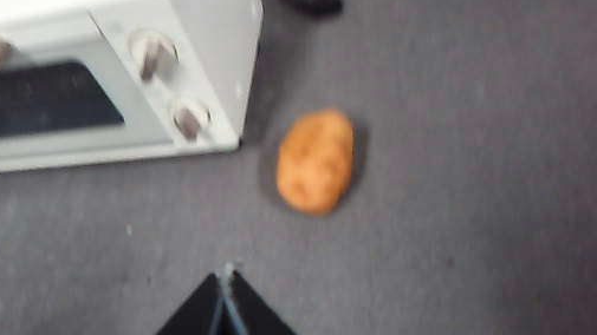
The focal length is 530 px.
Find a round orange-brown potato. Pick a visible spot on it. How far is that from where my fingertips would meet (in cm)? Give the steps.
Where the fingertips would meet: pixel (227, 284), depth ~ 13.4 cm
Round orange-brown potato: pixel (315, 165), depth ~ 43.2 cm
Ahead = object depth - fingertip depth = 43.2 - 13.4 = 29.8 cm
Right of the fingertips ~ 7.1 cm
Down from the fingertips ~ -3.9 cm
Total distance = sqrt(ahead**2 + right**2 + down**2) = sqrt(29.8**2 + 7.1**2 + (-3.9)**2) = 30.9 cm
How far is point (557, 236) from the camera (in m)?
0.390
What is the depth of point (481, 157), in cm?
44.7
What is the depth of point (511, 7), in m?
0.532
